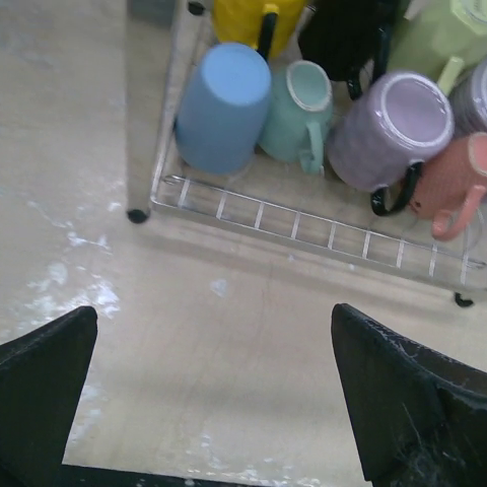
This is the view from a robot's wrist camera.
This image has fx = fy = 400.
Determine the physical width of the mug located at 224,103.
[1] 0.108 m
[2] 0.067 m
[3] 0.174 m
2

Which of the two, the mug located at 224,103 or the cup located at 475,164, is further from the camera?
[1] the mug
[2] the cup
2

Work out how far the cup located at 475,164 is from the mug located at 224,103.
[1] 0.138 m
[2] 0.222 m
2

